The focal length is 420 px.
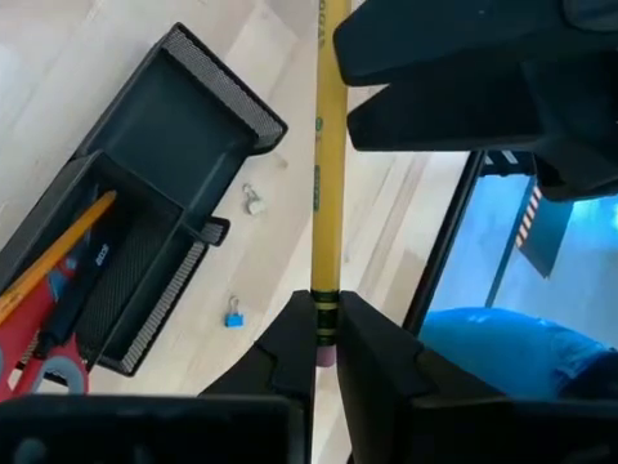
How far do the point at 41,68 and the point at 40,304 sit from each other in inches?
6.09

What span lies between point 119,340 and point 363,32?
0.889 feet

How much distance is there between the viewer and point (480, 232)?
1832 mm

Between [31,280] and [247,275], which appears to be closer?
[31,280]

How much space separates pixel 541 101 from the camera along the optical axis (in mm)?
127

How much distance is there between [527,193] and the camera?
2.027m

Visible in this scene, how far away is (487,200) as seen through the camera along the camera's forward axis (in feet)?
6.069

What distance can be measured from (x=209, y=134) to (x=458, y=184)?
13.72 inches

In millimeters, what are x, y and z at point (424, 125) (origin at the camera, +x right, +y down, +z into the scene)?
(35, -32, 130)

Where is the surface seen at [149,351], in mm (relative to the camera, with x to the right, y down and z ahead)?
(-121, 90, 304)

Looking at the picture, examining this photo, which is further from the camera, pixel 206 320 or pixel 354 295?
pixel 206 320

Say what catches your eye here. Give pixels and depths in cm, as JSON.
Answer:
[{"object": "yellow pencil", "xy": [327, 168], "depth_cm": 10.3}, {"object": "orange pencil", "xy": [12, 303], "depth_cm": 16.3}]

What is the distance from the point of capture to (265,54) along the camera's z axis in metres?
0.347

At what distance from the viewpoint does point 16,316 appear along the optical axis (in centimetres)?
16.6

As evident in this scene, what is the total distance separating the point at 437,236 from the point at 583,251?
7.557ft

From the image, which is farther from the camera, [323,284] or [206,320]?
[206,320]

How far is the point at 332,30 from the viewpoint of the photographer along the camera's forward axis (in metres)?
0.097

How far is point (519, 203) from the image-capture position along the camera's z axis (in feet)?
6.659
